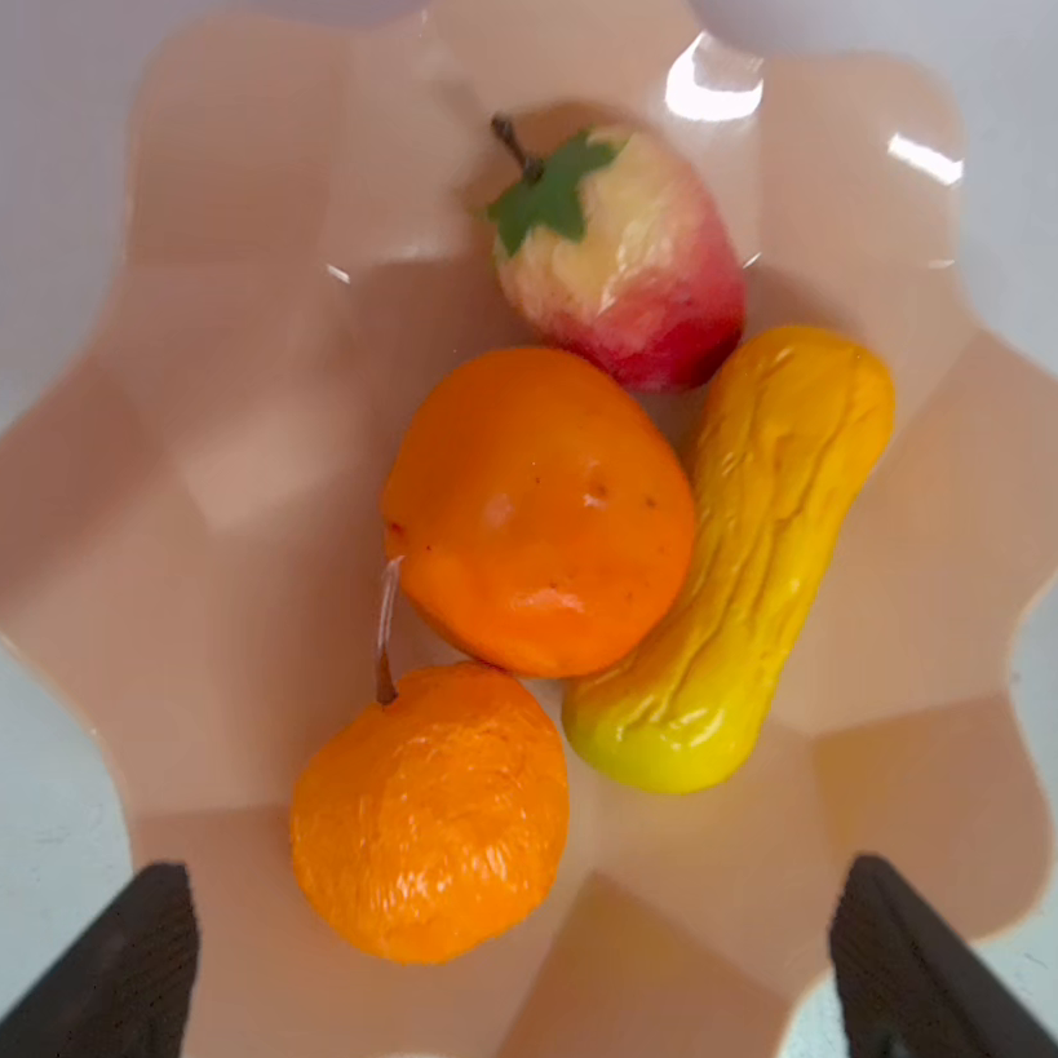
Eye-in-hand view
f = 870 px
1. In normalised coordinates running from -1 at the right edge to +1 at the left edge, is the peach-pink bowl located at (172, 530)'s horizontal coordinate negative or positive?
positive
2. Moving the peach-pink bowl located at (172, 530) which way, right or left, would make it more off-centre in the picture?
left
